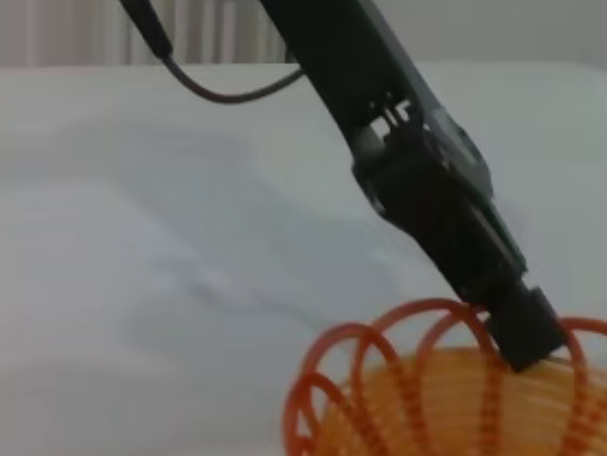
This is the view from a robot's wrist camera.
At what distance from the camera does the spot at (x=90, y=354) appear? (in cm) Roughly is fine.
46 centimeters
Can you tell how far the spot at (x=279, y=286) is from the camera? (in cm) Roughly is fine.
52 centimeters
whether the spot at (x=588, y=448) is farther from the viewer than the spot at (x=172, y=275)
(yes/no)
No
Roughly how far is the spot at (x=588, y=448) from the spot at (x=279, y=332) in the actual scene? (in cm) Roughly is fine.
15 centimeters
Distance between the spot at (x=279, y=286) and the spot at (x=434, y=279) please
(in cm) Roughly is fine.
6 centimeters
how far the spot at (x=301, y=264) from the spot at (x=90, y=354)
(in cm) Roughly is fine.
11 centimeters
